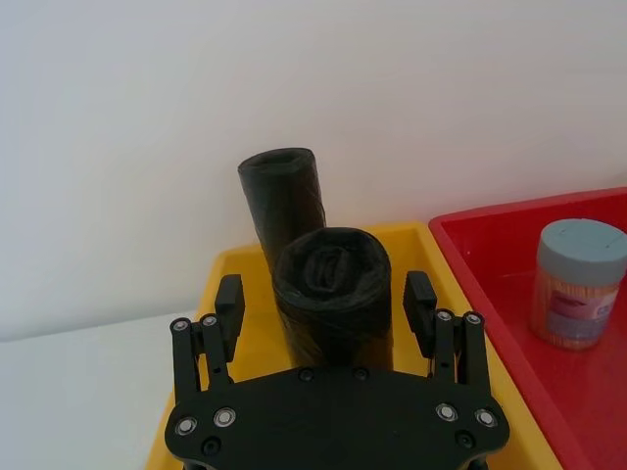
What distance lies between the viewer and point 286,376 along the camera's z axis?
12.1 cm

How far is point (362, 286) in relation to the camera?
0.403 feet

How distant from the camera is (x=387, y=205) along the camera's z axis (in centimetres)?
35.7

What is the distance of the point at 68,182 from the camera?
0.340 meters

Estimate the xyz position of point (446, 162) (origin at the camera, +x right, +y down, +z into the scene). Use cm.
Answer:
(11.7, -6.5, 33.8)

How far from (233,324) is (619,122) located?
0.368 meters

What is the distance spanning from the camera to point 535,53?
0.293 meters

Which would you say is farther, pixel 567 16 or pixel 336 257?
pixel 567 16

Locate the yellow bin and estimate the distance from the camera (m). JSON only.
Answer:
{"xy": [228, 263], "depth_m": 0.344}

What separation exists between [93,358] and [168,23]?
1.008ft

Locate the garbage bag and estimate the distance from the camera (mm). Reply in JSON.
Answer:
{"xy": [334, 294], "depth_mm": 124}

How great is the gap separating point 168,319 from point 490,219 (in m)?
0.332

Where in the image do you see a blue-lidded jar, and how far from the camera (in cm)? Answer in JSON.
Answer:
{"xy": [580, 283], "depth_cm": 25.0}

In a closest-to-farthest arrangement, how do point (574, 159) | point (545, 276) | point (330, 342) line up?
point (330, 342), point (545, 276), point (574, 159)

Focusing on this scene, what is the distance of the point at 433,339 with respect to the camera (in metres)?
0.145

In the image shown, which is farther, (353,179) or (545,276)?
(353,179)

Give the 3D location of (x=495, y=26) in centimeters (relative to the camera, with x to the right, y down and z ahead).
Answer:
(13.5, -15.5, 28.2)

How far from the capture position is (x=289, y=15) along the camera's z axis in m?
0.277

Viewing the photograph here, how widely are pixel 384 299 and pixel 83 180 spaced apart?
0.319 meters

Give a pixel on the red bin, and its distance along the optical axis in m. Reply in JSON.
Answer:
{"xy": [529, 208], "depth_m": 0.332}

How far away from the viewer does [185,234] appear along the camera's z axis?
372 millimetres
